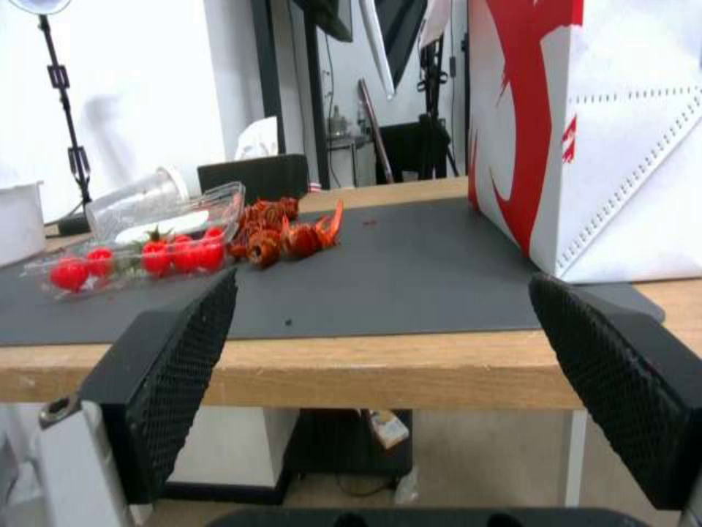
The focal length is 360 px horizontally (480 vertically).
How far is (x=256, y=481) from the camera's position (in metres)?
1.171

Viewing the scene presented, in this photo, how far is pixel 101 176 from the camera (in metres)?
0.978

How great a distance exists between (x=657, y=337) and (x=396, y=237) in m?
0.350

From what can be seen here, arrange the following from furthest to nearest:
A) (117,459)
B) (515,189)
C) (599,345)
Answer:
(515,189), (599,345), (117,459)

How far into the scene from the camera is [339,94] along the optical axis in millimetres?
2788

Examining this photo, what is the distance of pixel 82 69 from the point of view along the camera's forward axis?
0.916 metres

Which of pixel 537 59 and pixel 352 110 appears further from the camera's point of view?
pixel 352 110

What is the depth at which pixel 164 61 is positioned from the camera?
876 millimetres

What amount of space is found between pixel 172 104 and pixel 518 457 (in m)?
1.324

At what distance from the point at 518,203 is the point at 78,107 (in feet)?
3.698

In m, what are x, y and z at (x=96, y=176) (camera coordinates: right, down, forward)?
(-0.726, -0.186, 0.980)

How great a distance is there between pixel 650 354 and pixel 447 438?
1345 millimetres

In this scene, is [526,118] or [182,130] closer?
[526,118]

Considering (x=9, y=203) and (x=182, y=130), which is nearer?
(x=9, y=203)

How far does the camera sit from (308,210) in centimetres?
67.2

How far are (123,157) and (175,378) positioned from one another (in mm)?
1083

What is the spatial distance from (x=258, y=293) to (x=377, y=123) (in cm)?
242.4

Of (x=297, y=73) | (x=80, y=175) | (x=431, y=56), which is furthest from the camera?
(x=431, y=56)

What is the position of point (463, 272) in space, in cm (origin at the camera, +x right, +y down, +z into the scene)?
(9.2, 0.5, 30.4)

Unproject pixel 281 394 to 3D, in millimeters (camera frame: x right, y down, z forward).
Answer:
(-45, 60, 220)

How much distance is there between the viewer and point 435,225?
17.87 inches

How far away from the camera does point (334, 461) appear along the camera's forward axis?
1.189 m

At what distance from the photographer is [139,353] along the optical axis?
76 mm
